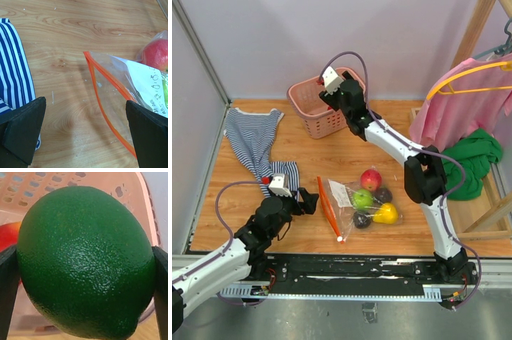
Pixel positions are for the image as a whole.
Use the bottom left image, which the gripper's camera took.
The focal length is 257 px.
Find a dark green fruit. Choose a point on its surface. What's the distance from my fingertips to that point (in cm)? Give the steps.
Where the fingertips would meet: pixel (85, 252), depth ≈ 14.9 cm
Dark green fruit: pixel (85, 260), depth ≈ 10.7 cm
Forward = object depth − fingertip depth = 10.7 − 14.9 = -4.2 cm
Right of the fingertips ≈ 0.2 cm
Down from the fingertips ≈ -0.2 cm
Straight-line distance = √(forward² + right² + down²) = √((-4.2)² + 0.2² + (-0.2)²) = 4.2 cm
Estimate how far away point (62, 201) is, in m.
0.127
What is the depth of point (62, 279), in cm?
10.6
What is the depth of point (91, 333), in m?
0.110
